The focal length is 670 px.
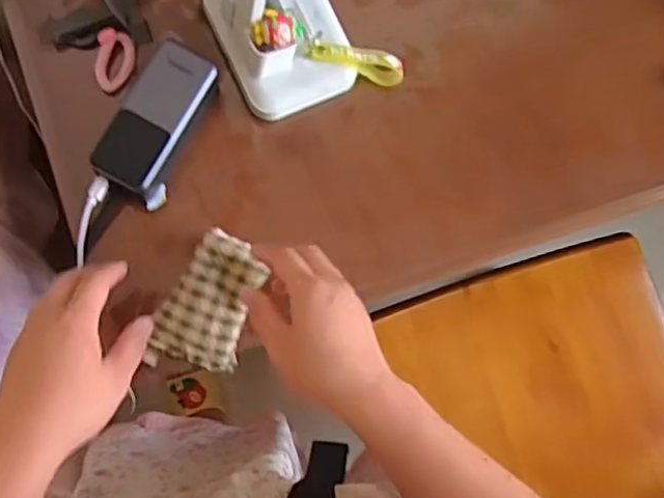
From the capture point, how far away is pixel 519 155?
66.0 centimetres

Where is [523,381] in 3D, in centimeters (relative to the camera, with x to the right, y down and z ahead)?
(26.5, 18.4, 94.4)

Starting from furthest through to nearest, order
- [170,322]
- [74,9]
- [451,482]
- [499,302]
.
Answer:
[499,302], [74,9], [170,322], [451,482]

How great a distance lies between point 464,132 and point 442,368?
38.5 centimetres

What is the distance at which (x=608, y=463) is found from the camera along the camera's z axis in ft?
3.106

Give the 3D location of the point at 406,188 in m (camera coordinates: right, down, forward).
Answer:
(0.068, -0.056, 0.623)

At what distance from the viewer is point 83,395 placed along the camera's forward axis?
38.6 cm

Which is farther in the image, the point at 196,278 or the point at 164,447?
the point at 164,447

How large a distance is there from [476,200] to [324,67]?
191 millimetres

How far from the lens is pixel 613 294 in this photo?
98.6cm

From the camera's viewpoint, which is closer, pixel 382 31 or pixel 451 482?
pixel 451 482

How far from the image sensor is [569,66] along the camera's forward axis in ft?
2.216

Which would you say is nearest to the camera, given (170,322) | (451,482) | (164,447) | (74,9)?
(451,482)

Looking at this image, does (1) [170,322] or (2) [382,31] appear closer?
(1) [170,322]

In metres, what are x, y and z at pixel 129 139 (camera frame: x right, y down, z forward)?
(-0.168, -0.091, 0.543)

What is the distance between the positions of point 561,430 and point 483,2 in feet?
1.928

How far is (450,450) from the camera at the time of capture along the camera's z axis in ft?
1.312

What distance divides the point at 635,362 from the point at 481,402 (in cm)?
24.4

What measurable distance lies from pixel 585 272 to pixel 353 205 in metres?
0.511

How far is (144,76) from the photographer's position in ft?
1.808

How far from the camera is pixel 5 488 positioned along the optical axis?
1.153 ft

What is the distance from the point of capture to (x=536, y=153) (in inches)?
26.14

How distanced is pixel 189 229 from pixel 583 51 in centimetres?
42.6
